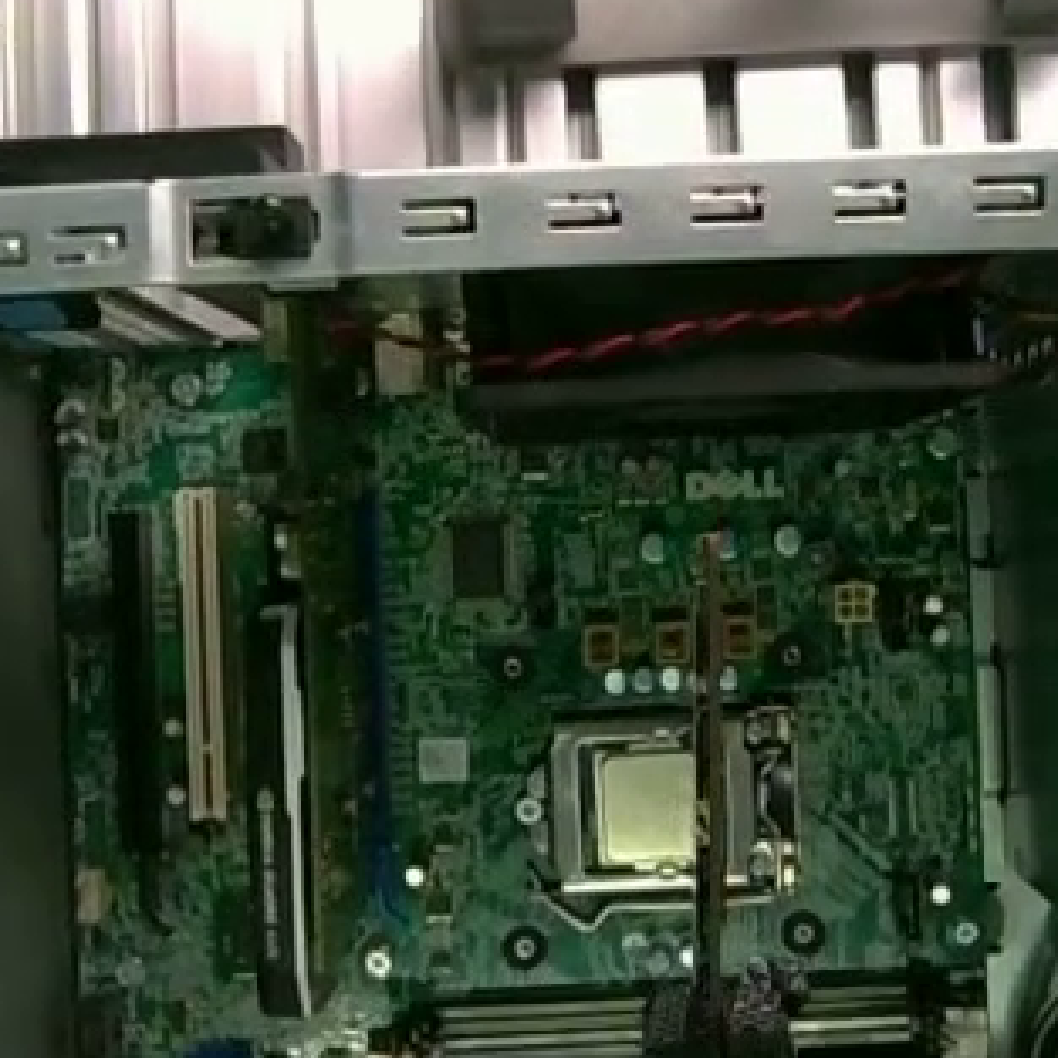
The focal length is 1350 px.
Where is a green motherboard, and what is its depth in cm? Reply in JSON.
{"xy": [383, 640], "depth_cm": 35.8}
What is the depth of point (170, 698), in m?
0.352
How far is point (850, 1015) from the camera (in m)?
0.358
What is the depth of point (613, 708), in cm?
36.0
